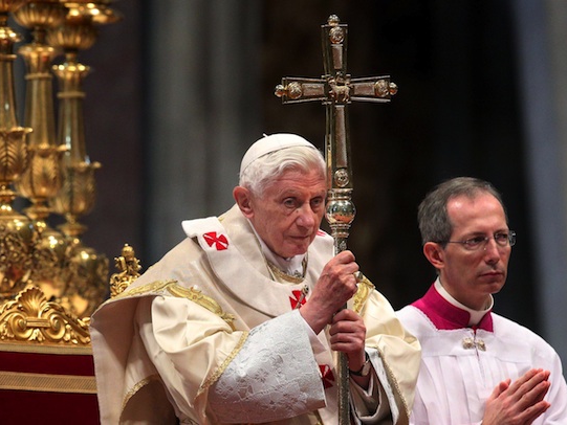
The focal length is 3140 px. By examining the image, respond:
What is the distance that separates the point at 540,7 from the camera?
14.8m

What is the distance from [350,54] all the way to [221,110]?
116 centimetres

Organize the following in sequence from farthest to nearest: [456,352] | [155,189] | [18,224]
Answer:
[155,189] > [18,224] > [456,352]

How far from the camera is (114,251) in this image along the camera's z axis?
17813 mm

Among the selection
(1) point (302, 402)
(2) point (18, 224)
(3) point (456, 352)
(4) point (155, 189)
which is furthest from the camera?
(4) point (155, 189)

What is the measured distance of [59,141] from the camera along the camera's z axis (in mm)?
16391

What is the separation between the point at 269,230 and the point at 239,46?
7.23m

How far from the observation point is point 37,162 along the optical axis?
49.9 feet

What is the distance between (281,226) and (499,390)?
1.04 meters

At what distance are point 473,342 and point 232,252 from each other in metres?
1.23

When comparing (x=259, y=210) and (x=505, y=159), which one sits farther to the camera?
(x=505, y=159)

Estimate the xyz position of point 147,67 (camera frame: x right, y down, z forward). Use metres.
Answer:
(-0.75, -0.80, 17.36)

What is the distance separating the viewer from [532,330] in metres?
14.7

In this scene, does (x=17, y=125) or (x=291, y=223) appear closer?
(x=291, y=223)

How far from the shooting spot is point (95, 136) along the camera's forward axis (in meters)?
18.0

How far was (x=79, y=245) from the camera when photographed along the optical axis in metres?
15.4

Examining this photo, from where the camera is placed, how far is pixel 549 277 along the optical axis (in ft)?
47.8

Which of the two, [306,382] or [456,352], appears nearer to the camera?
[306,382]

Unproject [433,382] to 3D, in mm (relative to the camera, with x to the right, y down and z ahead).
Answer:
(491, 558, 10273)

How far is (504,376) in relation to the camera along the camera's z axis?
410 inches

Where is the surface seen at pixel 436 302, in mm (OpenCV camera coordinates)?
(513, 300, 10516)

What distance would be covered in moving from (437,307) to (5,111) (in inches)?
153

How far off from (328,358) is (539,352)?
1.32 meters
